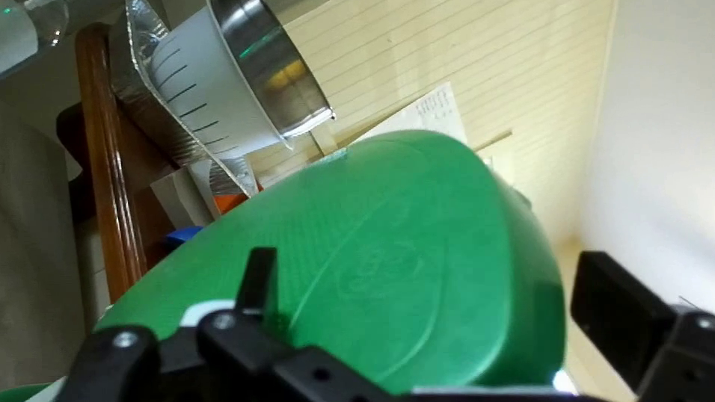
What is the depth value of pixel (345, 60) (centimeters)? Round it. Close to 223 cm.
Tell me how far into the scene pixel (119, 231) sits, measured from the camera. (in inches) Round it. The camera is 22 in from pixel (119, 231).
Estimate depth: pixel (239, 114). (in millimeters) About 732 mm.
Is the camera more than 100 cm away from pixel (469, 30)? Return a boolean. true
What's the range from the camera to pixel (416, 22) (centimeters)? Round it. That's 221 cm.
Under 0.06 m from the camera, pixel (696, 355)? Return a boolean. false
